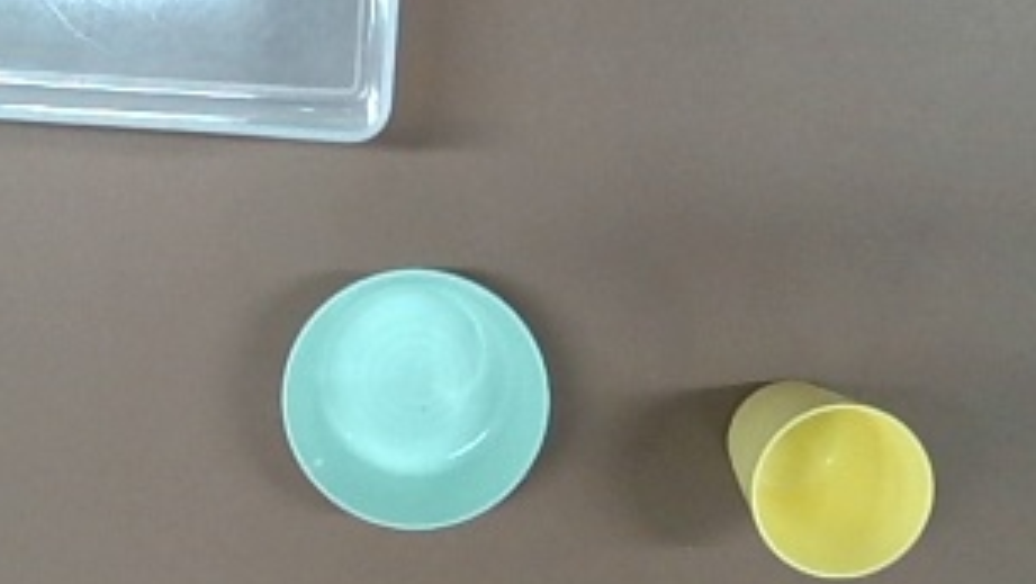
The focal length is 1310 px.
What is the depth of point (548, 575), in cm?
64.7
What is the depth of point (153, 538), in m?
0.646
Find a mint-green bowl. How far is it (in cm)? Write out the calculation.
Pixel: (416, 400)
Edges: (281, 401), (551, 401)
Size in the image = 551 - 281 = 270 px
True size: about 12.6 cm
Depth = focal length * true size / size in the image = 1310 * 12.6 / 270 = 61.1 cm
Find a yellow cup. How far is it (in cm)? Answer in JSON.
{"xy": [838, 484], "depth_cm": 60.8}
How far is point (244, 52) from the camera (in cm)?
60.7
